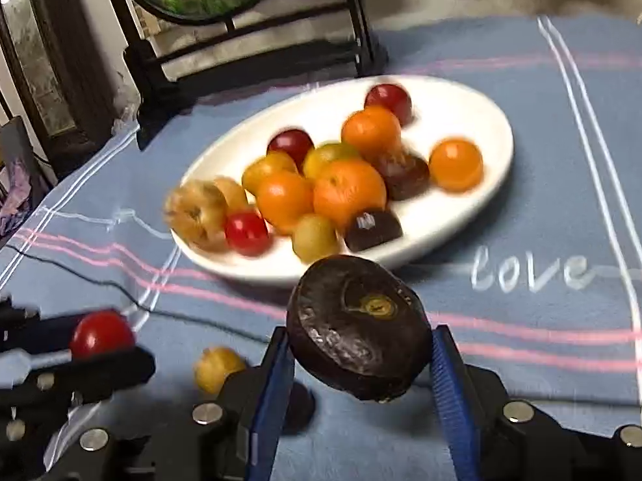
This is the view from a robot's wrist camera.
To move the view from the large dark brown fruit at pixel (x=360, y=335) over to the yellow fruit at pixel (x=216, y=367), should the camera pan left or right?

Left.

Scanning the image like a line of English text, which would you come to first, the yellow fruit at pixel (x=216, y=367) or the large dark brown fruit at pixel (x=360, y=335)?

The yellow fruit.

